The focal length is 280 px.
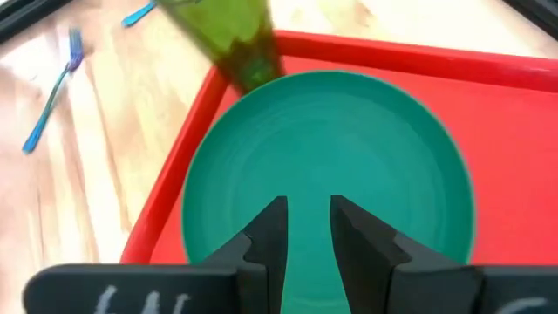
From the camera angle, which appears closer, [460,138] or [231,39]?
[231,39]

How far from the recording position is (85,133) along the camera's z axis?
384 millimetres

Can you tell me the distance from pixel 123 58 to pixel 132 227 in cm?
25.6

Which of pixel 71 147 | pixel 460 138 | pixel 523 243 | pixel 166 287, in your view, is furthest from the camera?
pixel 71 147

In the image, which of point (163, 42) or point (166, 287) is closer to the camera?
point (166, 287)

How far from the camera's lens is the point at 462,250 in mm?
203

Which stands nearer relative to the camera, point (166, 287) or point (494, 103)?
point (166, 287)

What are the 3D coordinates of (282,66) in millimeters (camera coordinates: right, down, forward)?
(3, -102, 314)

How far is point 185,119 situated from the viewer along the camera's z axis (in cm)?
35.1

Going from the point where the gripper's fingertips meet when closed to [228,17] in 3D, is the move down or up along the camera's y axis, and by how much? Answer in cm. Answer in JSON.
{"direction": "up", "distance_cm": 12.3}

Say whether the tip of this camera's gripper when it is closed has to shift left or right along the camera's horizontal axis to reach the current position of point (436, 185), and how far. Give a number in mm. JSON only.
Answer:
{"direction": "right", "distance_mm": 120}

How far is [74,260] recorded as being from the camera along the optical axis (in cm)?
32.1

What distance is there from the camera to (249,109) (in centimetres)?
29.3

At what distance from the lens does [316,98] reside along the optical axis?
0.957 feet

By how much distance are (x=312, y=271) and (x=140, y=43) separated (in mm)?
400

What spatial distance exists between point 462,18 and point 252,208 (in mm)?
306

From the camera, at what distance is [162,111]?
1.194 feet

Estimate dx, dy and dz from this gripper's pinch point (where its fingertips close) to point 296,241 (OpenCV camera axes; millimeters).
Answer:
(4, 60, 155)

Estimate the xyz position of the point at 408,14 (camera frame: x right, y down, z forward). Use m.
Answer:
(0.149, -0.166, 0.323)

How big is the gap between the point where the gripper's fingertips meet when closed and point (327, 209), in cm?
16.5

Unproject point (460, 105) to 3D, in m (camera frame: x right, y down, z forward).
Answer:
(0.177, -0.051, 0.273)

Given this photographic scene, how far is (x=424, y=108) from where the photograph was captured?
24.4cm

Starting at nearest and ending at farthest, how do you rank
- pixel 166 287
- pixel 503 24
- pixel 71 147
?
pixel 166 287 → pixel 503 24 → pixel 71 147

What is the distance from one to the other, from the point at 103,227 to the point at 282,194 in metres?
0.218

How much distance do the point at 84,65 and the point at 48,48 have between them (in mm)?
103

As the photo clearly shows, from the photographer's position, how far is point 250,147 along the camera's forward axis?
29.8 cm

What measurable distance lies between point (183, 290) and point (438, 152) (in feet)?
0.820
